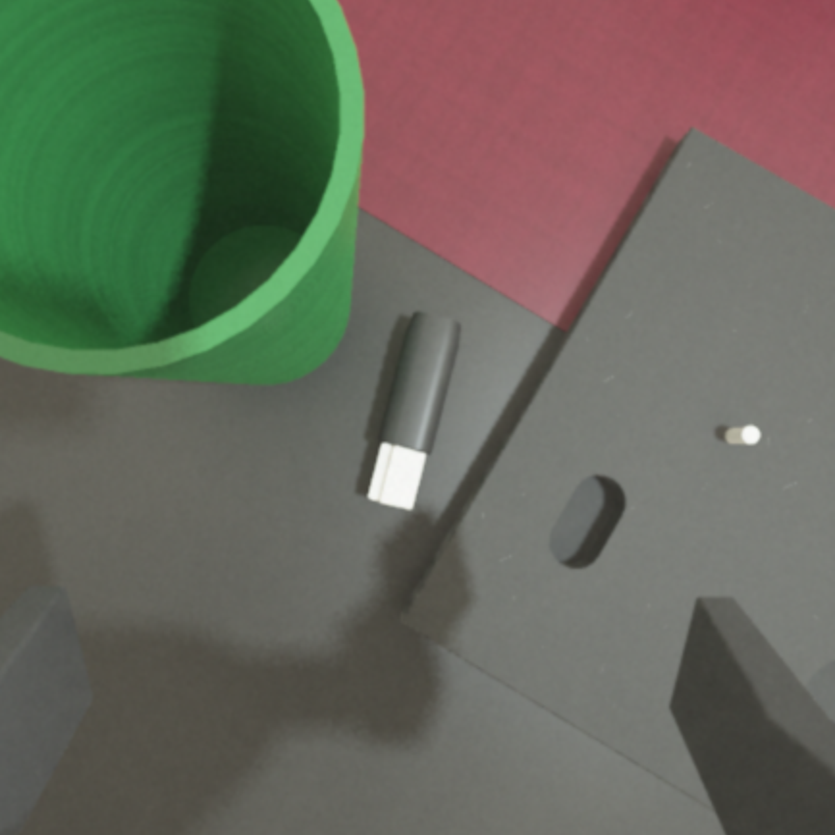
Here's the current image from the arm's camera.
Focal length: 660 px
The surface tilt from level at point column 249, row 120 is 84 deg.
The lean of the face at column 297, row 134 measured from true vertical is 6 deg.
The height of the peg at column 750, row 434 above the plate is 1 cm.
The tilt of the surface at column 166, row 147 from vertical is 6 deg.
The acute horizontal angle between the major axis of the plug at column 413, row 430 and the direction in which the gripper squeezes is 77 deg.
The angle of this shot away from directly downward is 4 deg.
